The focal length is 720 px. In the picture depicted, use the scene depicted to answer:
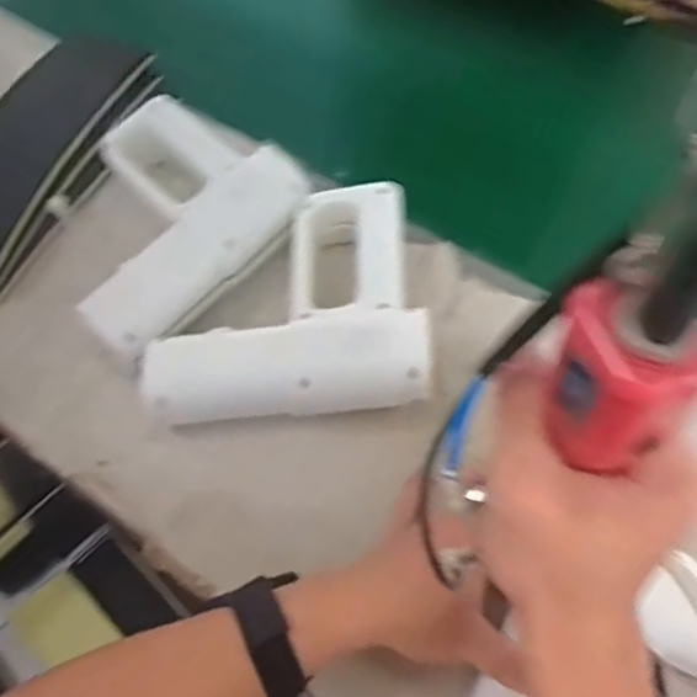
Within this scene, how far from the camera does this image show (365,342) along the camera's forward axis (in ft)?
1.67

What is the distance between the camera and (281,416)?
534 millimetres

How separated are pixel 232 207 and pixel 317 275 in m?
0.09

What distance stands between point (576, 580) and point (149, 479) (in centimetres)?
35.9

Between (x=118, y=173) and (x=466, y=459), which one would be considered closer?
(x=466, y=459)

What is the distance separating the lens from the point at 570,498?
251 millimetres

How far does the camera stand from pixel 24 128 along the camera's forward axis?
2.337 feet

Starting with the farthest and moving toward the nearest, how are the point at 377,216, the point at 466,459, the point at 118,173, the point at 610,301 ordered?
the point at 118,173
the point at 377,216
the point at 466,459
the point at 610,301

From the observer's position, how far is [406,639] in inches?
16.45

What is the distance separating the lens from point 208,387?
51.3cm

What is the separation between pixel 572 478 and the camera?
0.818 ft

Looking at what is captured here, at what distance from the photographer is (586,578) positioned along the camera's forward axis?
25.6 cm

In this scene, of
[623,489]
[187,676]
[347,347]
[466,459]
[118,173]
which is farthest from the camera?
[118,173]

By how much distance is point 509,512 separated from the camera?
26.3 cm

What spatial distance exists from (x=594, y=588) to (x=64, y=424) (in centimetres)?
41.7

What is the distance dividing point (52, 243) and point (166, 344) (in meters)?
0.21

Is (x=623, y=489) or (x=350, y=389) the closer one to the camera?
(x=623, y=489)

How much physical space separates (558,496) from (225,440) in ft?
1.06

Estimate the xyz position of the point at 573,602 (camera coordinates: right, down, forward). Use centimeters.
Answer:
(8.1, 9.1, 25.9)

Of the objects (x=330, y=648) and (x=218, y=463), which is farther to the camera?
(x=218, y=463)

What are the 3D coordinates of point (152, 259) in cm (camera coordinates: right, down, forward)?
(-15.7, -7.1, 57.4)

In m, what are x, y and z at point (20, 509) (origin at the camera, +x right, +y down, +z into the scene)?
(-0.461, 0.226, 1.011)

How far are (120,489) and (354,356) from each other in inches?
8.10
